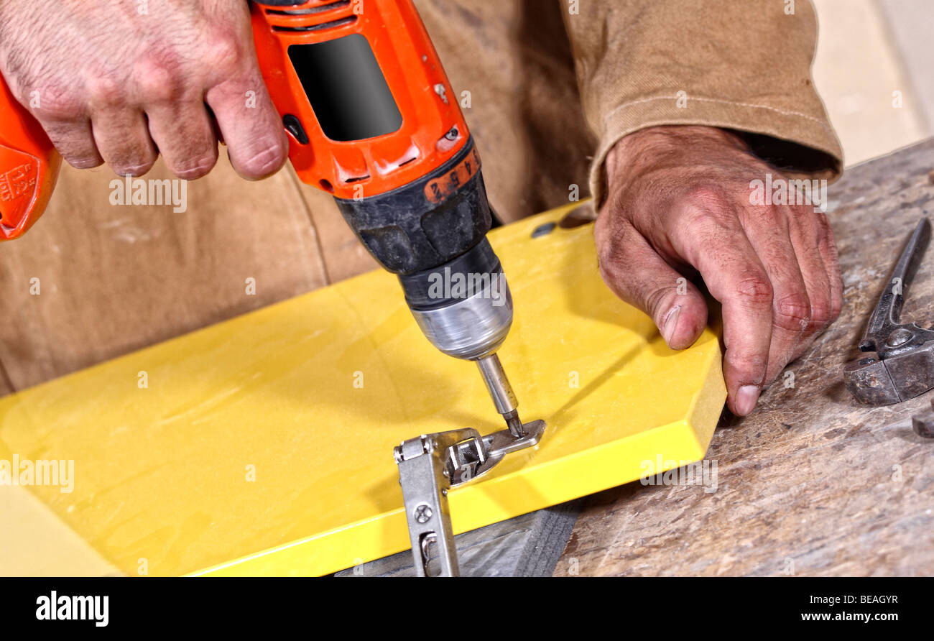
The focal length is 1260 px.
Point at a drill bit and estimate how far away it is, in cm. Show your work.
Pixel: (501, 392)
Endpoints: (486, 356), (520, 437)
Size in the image = sqrt((520 - 486)**2 + (437 - 356)**2) = 88 px
Physical size ~ 4.4 cm
Distance = focal length * physical size / size in the image = 1260 * 4.4 / 88 = 63.0 cm
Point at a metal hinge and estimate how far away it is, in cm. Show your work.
Pixel: (444, 475)
Endpoints: (416, 574), (477, 432)
Size in the image = sqrt((477 - 416)**2 + (574 - 432)**2) = 155 px
Physical size ~ 7.2 cm
Distance = focal length * physical size / size in the image = 1260 * 7.2 / 155 = 58.5 cm
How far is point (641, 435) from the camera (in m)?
0.58
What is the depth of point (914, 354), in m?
0.58
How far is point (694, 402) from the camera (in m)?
0.60
